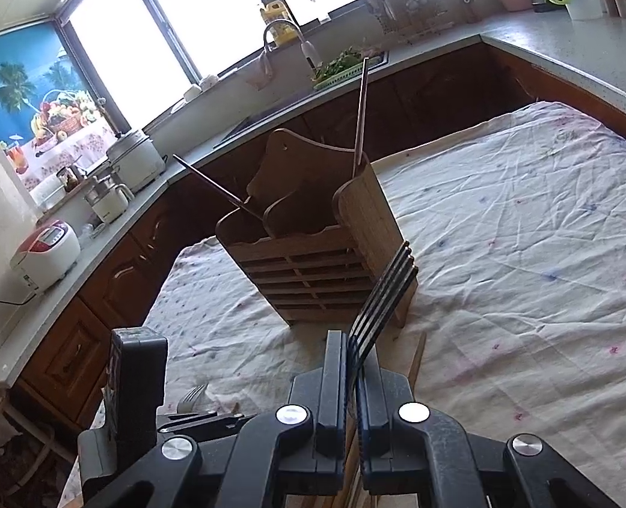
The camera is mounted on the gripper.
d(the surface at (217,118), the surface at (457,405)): 202.6cm.
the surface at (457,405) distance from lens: 23.3cm.
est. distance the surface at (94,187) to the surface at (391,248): 162.1cm.
